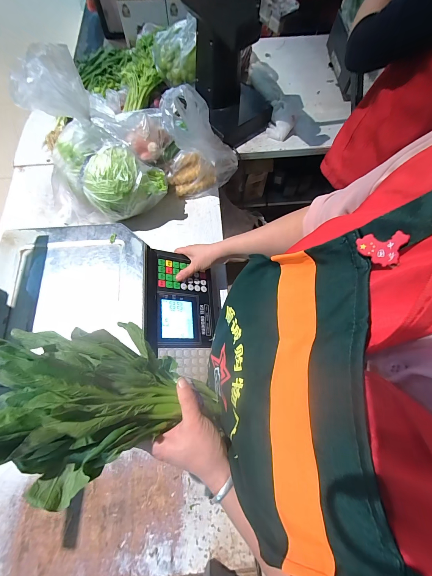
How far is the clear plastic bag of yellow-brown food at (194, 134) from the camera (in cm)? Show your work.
Endpoints: (162, 95), (218, 188)
Physical size ≈ 27.9 cm
Size in pixels = √((218 − 162)² + (188 − 95)²) = 109 px
Focal length ≈ 260 px
Depth = focal length × physical size ÷ size in pixels = 260 × 27.9 ÷ 109 = 66.6 cm
